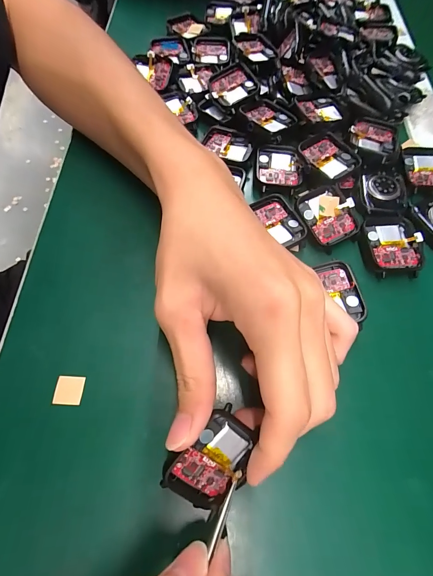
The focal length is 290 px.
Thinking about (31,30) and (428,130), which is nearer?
(31,30)

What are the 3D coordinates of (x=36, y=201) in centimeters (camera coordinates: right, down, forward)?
(-72.1, -34.6, 117.3)

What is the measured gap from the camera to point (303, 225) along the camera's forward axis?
206 mm

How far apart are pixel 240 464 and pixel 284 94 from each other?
28.0cm

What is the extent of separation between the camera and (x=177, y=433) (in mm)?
133

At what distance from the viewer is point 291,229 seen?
8.18 inches

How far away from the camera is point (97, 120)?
20.7 cm

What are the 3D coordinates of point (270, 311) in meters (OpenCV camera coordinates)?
(0.021, 0.010, 0.117)

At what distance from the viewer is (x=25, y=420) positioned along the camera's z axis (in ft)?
0.543

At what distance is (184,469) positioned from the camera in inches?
5.53

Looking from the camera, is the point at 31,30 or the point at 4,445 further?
the point at 31,30

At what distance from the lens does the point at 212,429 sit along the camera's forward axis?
14.0 cm

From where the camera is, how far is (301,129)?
23.6 centimetres

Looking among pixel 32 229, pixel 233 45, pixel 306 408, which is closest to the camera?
pixel 306 408

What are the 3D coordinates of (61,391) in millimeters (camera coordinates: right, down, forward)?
(-89, 59, 168)

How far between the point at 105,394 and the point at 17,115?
1.743 meters

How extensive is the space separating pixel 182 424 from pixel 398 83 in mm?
333

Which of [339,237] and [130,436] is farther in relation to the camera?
[339,237]

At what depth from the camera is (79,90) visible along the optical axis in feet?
0.687

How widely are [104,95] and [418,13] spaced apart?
484 mm

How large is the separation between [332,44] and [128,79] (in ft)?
0.655

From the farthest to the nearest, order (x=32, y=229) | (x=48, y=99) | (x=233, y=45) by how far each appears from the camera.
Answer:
1. (x=32, y=229)
2. (x=233, y=45)
3. (x=48, y=99)

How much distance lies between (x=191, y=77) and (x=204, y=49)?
0.140ft
